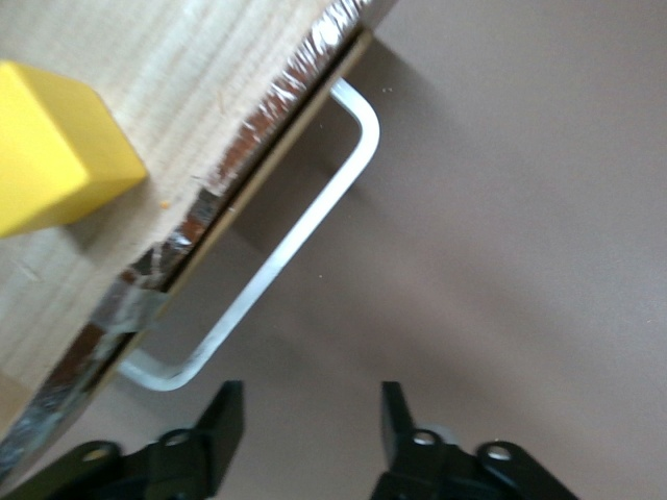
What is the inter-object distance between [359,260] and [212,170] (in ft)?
0.649

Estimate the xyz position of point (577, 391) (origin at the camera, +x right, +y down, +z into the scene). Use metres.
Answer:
(0.203, 0.115, 0.338)

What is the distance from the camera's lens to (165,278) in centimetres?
16.0

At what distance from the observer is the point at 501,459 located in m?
0.102

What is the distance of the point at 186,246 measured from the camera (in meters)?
0.161

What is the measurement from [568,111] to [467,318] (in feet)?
0.570

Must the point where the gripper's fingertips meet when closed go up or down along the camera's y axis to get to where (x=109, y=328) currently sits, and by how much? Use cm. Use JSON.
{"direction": "up", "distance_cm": 3.4}

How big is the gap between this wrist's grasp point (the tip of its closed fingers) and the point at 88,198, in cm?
13.3

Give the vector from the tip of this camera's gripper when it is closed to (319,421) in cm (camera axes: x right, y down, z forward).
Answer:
(-0.5, 8.4, 18.8)

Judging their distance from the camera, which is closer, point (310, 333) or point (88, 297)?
point (88, 297)

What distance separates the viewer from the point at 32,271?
214 mm

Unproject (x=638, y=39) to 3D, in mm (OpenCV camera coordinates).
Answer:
(214, -153, 286)

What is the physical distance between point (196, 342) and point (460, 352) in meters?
0.222

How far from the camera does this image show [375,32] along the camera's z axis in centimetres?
29.0

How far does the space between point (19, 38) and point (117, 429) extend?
1.036ft

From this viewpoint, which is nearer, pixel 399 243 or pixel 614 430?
pixel 399 243

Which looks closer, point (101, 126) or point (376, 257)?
point (101, 126)

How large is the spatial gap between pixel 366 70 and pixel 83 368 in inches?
10.13

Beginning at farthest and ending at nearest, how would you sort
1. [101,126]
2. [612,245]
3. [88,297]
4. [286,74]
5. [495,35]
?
[612,245]
[495,35]
[88,297]
[101,126]
[286,74]

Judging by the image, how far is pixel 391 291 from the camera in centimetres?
32.7

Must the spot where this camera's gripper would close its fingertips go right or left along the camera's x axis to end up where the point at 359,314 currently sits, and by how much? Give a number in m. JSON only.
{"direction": "right", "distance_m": 0.029}

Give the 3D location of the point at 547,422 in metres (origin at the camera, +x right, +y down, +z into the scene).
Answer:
(0.181, 0.144, 0.344)

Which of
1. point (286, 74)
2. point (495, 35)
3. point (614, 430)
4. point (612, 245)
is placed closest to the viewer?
point (286, 74)

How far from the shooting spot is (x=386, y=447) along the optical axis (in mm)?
148

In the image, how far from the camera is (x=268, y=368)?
13.55 inches

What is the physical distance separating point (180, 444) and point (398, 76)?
0.900 ft

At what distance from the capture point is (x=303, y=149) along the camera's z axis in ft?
1.011
